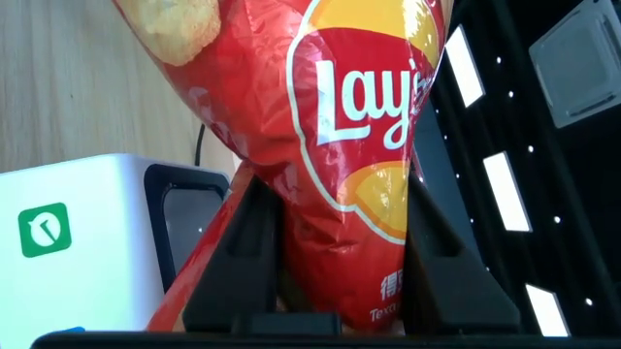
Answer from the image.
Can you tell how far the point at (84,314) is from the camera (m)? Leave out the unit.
0.077

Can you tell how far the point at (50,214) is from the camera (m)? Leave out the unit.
0.080

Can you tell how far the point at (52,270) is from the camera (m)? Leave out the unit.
0.077

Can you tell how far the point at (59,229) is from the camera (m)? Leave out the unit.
0.079

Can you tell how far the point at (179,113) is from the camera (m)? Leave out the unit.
0.306

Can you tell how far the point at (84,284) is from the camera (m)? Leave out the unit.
0.078

